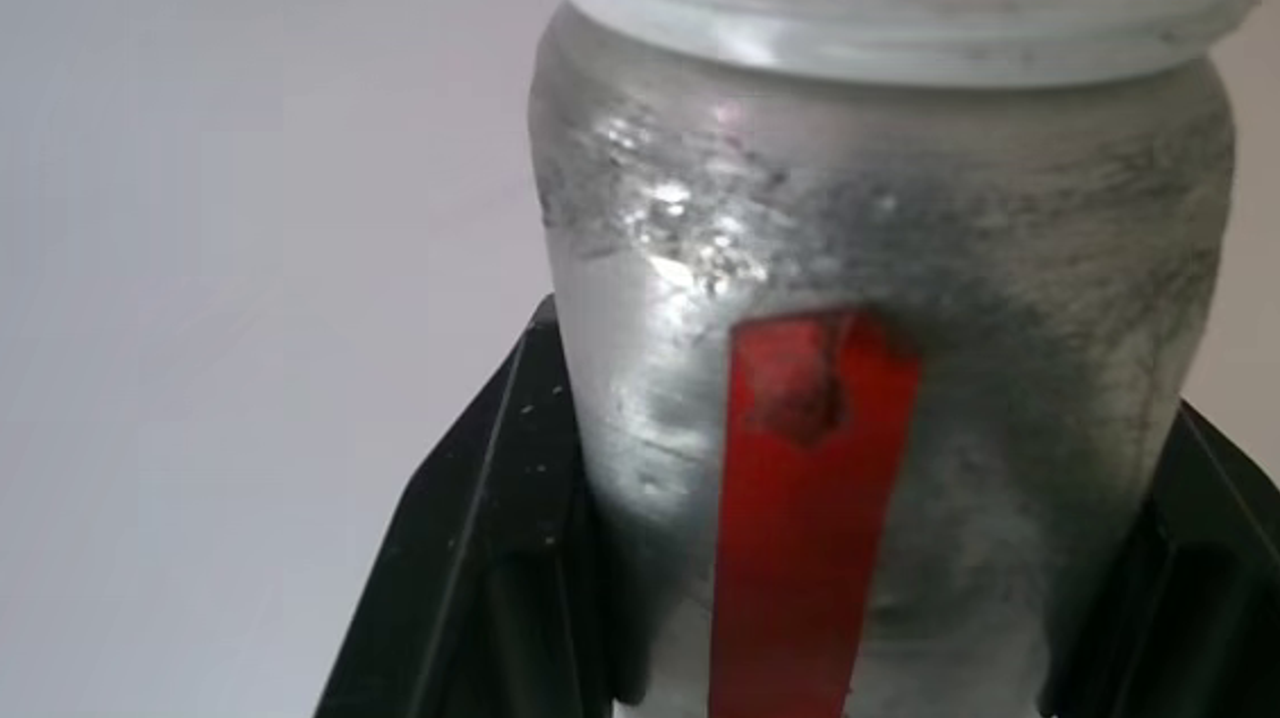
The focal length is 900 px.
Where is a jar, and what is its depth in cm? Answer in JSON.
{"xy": [880, 377], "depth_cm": 5.3}
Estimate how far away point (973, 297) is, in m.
0.052
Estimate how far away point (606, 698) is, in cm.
7.0
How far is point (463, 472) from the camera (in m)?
0.065
